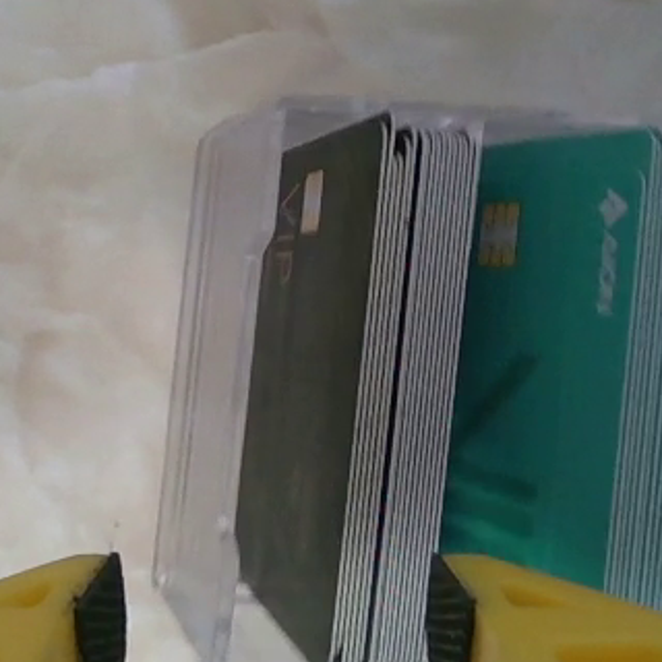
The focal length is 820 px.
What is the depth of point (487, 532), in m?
0.136
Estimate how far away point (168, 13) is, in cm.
18.6
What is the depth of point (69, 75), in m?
0.186
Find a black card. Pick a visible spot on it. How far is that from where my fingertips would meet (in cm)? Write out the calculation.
Where the fingertips would meet: pixel (278, 595), depth ~ 9.3 cm
Black card: pixel (321, 249), depth ~ 14.1 cm
Ahead = object depth - fingertip depth = 14.1 - 9.3 = 4.8 cm
Right of the fingertips ~ 0.8 cm
Down from the fingertips ~ -4.2 cm
Distance = sqrt(ahead**2 + right**2 + down**2) = sqrt(4.8**2 + 0.8**2 + (-4.2)**2) = 6.4 cm
